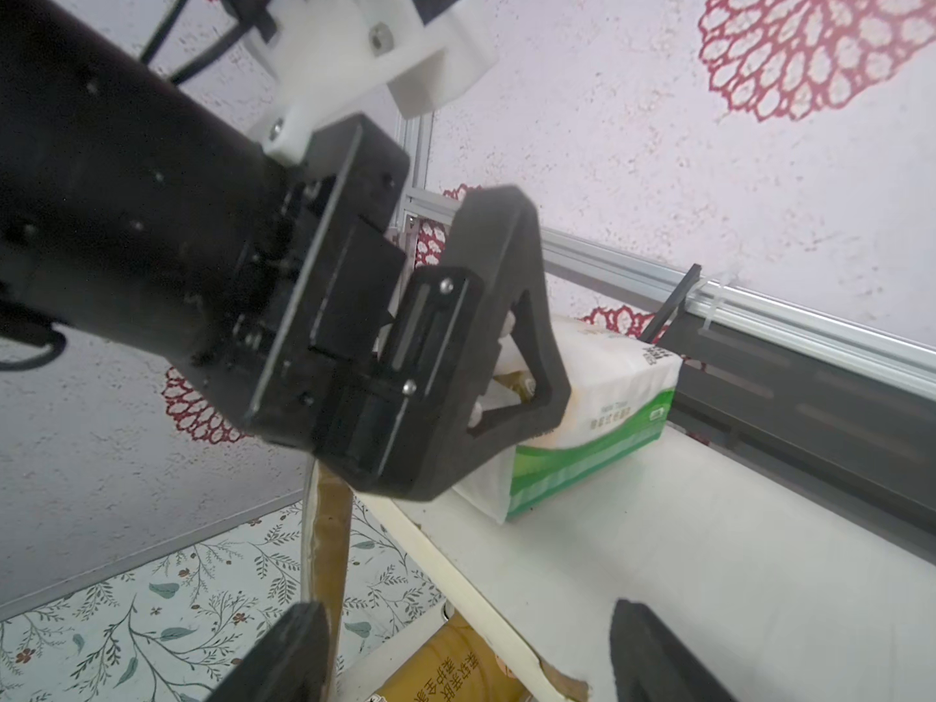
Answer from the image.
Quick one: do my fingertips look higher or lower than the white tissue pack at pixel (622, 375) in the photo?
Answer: Lower
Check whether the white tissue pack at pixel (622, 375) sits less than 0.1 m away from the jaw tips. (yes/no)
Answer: No
